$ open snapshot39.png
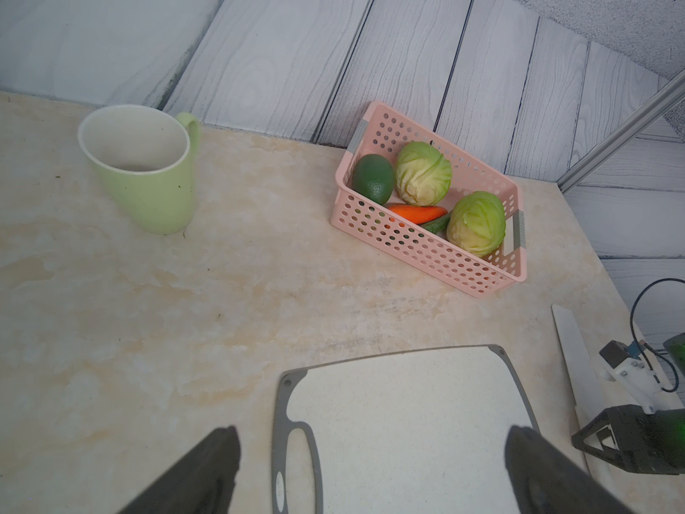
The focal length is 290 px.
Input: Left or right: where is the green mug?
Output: left
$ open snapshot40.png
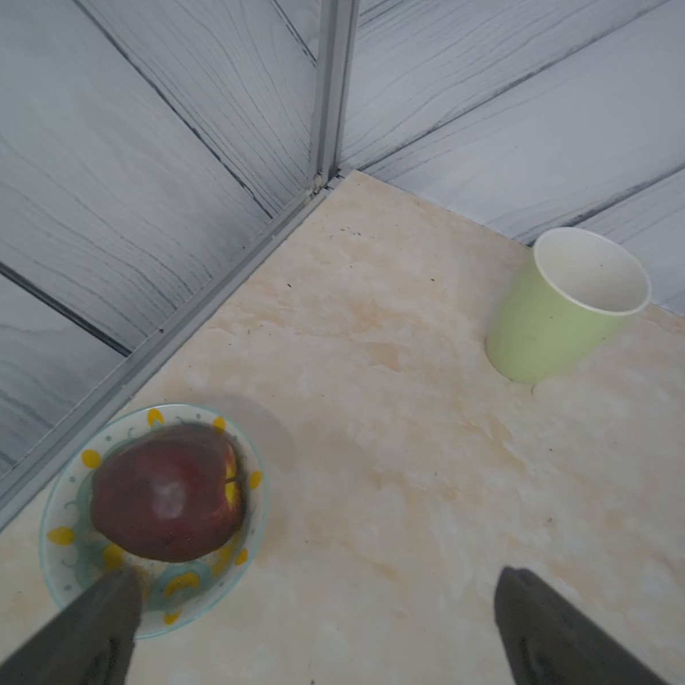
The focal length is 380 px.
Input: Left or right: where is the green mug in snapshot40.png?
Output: right
